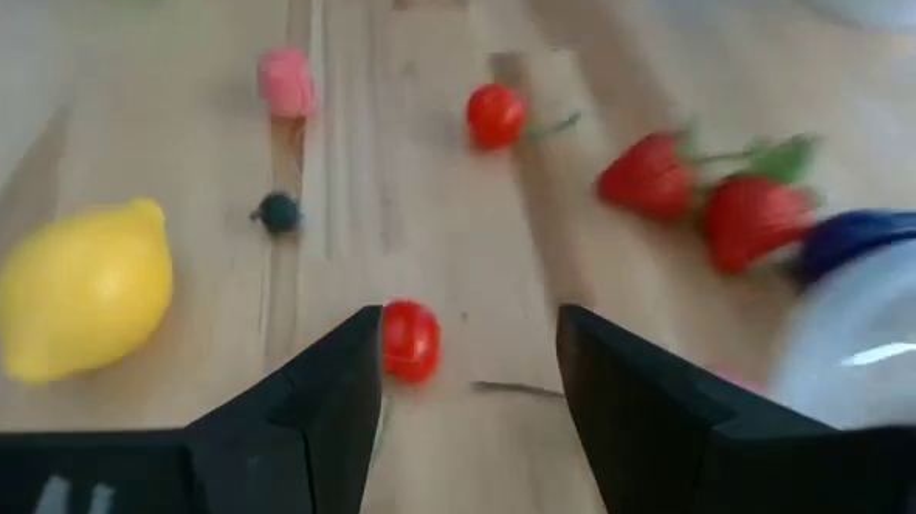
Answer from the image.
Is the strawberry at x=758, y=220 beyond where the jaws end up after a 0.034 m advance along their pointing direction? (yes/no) Yes.
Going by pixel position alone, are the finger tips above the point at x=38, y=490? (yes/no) Yes.
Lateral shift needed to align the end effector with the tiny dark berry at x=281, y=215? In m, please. 0.065 m to the left.
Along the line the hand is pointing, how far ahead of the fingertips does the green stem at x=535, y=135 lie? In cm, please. 13.0 cm.
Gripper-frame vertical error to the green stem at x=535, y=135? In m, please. 0.021 m up.
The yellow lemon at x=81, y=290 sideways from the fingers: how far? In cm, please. 10.7 cm to the left.
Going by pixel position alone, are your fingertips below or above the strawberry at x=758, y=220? Below.
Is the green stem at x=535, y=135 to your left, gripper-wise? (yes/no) No.
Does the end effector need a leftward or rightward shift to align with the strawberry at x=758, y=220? Right.
